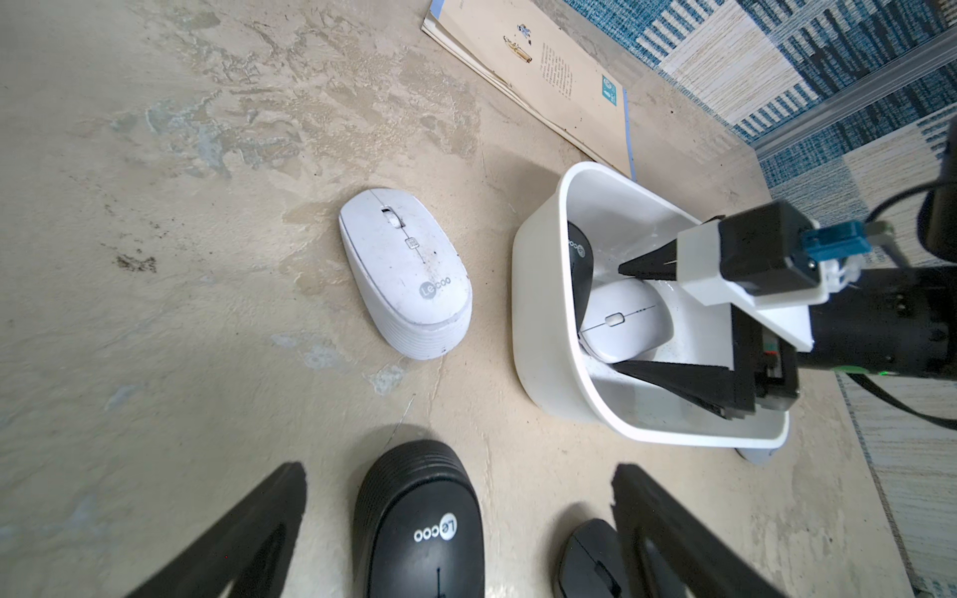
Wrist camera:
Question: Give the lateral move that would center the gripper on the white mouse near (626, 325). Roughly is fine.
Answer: Right: 5 in

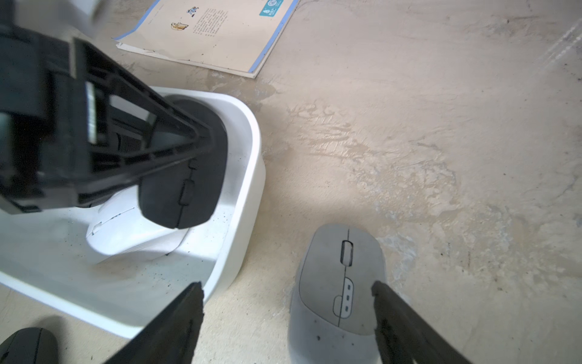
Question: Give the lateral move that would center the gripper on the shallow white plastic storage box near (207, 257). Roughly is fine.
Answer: Left: 3 in

